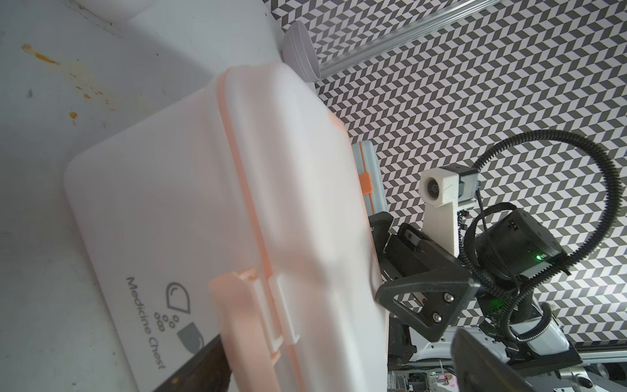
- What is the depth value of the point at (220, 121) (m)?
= 0.088
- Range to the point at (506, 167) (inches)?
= 26.7
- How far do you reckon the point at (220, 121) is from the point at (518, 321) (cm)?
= 38.4
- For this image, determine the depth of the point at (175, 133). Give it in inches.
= 4.0
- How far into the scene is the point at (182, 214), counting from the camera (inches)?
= 4.3
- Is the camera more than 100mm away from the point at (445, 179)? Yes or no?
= yes
